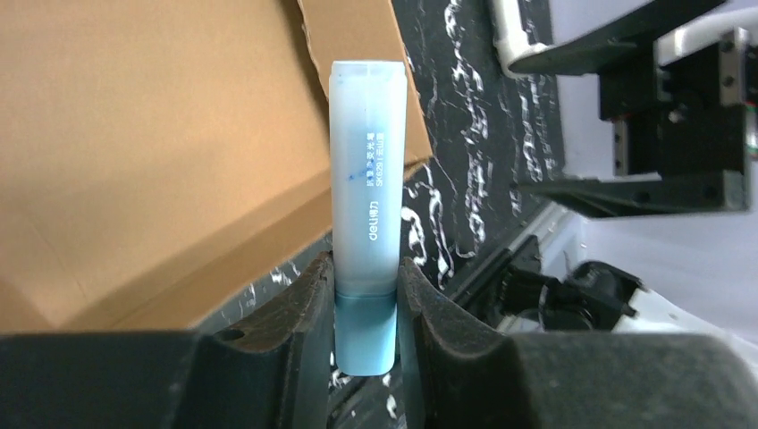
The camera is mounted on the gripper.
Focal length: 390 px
How far does the arm still need to advance before the fingertips are even with the highlighter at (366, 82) (cm)?
=> approximately 1.6cm
The box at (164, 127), left of the hand or right of it?
=> left
How far is the highlighter displaced sideways from the gripper fingers (cm)?
=> right: 0.1cm
What's the along-axis gap between the gripper tips and the box (cm)?
=> approximately 10.3cm
